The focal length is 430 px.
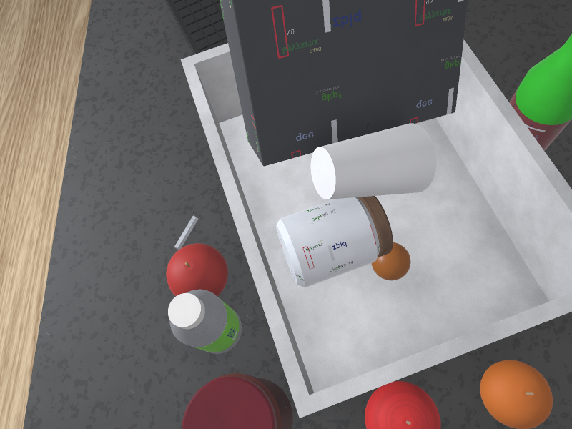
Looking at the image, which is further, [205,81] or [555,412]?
[205,81]

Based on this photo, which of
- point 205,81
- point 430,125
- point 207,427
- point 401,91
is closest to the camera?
point 207,427

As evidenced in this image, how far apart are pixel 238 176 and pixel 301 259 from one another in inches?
7.84

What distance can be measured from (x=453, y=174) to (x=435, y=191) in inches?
1.29

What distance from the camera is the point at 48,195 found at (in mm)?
1400

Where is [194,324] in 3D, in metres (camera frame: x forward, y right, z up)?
(0.378, -0.081, -0.098)

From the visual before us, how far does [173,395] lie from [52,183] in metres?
1.19

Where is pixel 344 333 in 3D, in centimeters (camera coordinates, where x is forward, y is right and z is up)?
(47.2, 6.5, -13.2)

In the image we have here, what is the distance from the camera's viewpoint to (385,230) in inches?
16.42

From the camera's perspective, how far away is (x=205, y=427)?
1.087 ft

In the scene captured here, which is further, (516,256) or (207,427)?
(516,256)

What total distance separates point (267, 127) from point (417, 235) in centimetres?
23.3

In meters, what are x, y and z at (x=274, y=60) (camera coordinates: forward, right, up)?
(0.362, -0.010, 0.131)

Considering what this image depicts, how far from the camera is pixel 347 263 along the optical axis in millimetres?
419

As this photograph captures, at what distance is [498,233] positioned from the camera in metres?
0.50

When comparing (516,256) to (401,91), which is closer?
(401,91)

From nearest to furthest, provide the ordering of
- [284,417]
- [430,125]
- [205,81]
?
[284,417] → [205,81] → [430,125]

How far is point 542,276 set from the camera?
1.507 ft

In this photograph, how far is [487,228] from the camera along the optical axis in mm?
502

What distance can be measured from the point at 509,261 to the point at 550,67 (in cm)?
21.1

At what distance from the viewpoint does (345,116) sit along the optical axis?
41.4 cm

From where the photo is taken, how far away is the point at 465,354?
45.5cm

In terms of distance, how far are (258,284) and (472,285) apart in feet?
0.83
